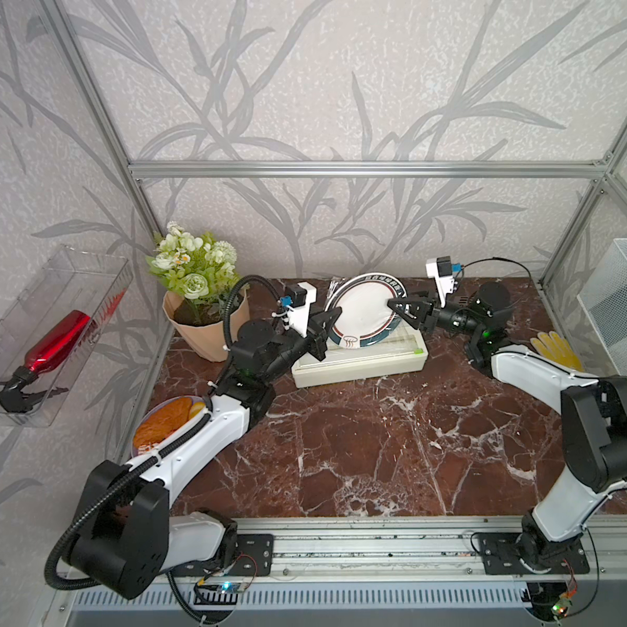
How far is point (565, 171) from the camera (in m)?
0.958
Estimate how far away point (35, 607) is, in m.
0.704
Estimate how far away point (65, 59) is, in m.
0.759
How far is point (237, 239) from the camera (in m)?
1.155
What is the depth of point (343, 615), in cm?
69.5
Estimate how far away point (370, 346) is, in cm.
82.4
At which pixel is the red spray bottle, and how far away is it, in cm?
(15, 394), 59.6 cm
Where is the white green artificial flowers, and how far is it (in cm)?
(195, 267), 86.9 cm
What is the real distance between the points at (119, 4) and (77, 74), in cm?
16.2
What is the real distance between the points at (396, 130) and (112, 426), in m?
0.988
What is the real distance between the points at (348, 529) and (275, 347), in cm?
44.5
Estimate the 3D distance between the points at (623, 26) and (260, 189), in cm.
85.2
